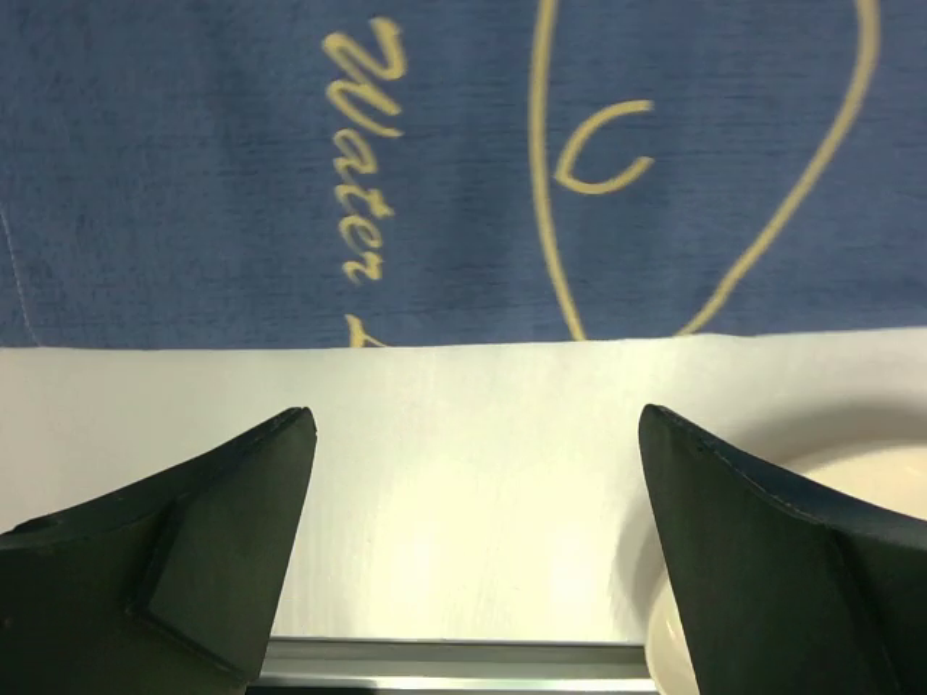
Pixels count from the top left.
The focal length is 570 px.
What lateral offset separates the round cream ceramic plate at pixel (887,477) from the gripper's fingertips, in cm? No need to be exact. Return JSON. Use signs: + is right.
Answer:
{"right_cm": 19}
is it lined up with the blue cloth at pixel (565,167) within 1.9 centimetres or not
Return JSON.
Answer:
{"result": false}
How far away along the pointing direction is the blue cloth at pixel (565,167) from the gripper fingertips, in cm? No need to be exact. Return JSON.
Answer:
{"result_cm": 10}
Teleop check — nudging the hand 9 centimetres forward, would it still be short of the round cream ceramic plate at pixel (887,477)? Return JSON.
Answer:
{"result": false}
